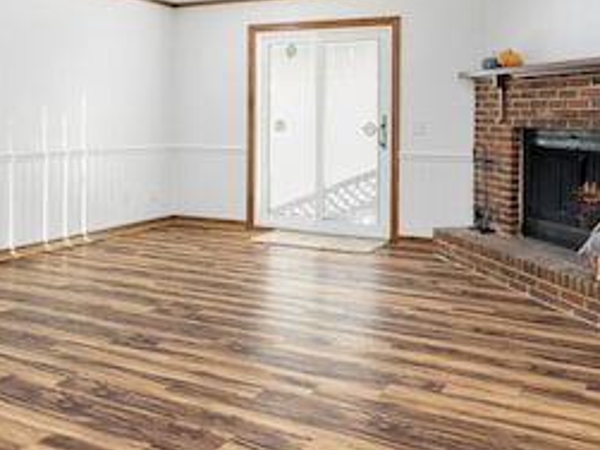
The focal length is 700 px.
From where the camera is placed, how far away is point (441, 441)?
8.47ft

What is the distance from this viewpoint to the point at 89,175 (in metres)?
6.26

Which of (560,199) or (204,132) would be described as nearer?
(560,199)

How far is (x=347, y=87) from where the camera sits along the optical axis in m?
6.33

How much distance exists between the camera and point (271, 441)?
2.58 meters

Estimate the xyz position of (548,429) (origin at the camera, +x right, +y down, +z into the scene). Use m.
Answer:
(0.90, 0.72, 2.67)

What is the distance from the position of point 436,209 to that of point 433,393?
126 inches

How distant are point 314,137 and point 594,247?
3044 mm

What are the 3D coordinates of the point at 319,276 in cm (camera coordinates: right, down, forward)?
(14, 33, 502)

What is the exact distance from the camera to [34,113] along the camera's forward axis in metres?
5.64

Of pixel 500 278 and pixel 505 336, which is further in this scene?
pixel 500 278

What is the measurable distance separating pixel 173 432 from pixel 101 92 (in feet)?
14.1

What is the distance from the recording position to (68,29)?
5.80m

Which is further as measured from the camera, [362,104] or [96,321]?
[362,104]

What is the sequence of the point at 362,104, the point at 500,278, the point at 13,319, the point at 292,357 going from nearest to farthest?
the point at 292,357, the point at 13,319, the point at 500,278, the point at 362,104

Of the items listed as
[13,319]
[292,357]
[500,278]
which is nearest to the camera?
[292,357]

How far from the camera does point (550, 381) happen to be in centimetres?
312

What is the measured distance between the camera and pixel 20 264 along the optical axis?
5.41m

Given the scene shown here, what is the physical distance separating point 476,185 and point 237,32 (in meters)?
2.76

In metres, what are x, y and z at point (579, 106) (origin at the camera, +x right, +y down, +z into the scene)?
(1.81, -0.78, 4.44)

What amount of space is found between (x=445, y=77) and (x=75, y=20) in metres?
3.25

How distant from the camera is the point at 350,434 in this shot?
2634 millimetres

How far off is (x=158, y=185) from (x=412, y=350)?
4.23m
